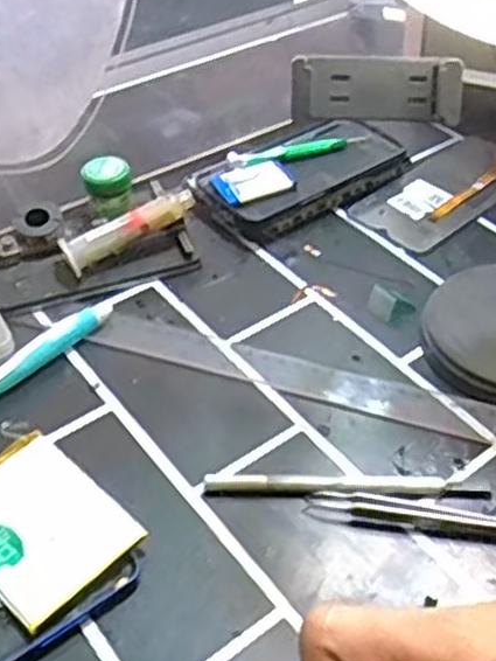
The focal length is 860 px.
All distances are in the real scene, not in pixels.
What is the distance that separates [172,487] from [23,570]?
78 mm

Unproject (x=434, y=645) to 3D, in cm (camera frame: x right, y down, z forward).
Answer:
(4.9, 8.1, 22.7)

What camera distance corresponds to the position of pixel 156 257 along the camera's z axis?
1.810 ft

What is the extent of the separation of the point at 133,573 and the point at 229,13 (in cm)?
36.6

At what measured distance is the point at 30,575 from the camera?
394 mm

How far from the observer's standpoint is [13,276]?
54.4 cm

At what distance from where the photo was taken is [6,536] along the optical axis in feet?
1.331

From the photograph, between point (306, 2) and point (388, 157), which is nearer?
point (306, 2)

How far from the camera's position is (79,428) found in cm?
45.9

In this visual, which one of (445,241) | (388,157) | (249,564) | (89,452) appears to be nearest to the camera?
(249,564)

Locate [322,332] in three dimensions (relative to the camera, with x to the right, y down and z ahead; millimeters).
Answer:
(45, 1, 509)

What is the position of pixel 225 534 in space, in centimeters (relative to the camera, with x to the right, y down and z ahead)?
(-1.0, 9.5, 41.5)

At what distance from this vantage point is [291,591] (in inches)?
15.48

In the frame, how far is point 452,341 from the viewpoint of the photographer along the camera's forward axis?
0.476 metres

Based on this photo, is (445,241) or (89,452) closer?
(89,452)

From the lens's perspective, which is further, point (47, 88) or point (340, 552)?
point (47, 88)

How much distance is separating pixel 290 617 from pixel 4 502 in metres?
0.143

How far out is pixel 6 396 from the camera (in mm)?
481

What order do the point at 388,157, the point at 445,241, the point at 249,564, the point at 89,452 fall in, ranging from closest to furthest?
the point at 249,564 → the point at 89,452 → the point at 445,241 → the point at 388,157

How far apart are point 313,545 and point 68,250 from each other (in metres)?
0.238

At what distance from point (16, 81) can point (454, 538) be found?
1.176ft

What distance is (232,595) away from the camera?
0.393m

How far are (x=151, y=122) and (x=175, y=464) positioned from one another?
33.2cm
